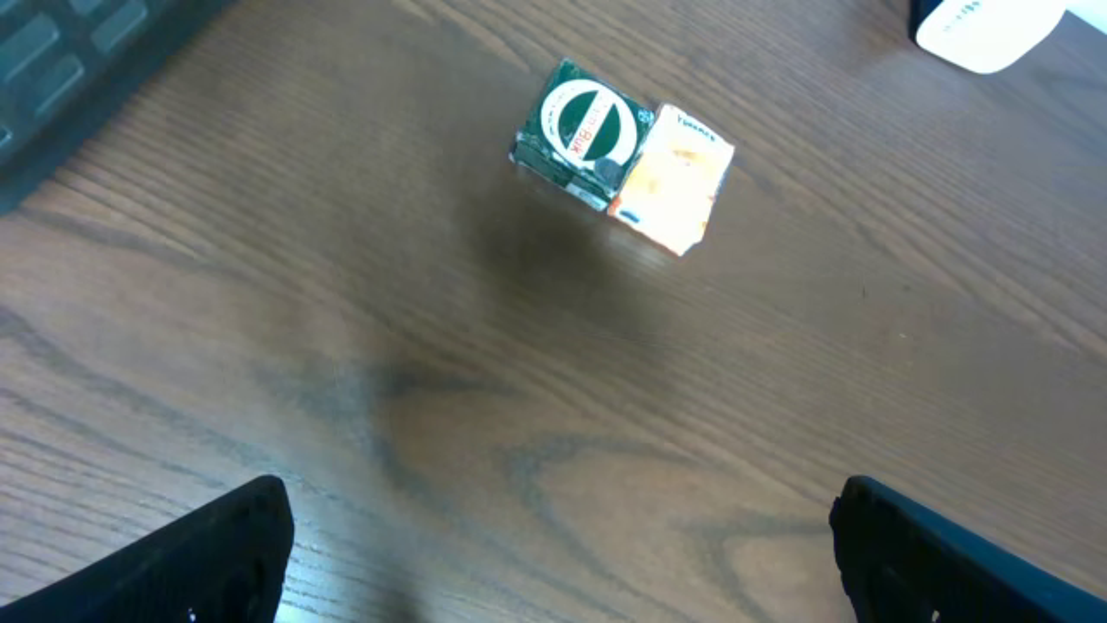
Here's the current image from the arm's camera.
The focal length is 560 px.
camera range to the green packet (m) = 0.307
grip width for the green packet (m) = 0.061
